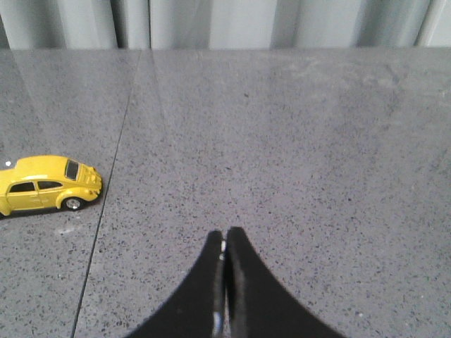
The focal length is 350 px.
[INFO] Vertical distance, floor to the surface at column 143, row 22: 2 inches
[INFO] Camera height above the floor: 9 inches
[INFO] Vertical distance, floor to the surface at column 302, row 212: 0 inches
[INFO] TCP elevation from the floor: 5 inches
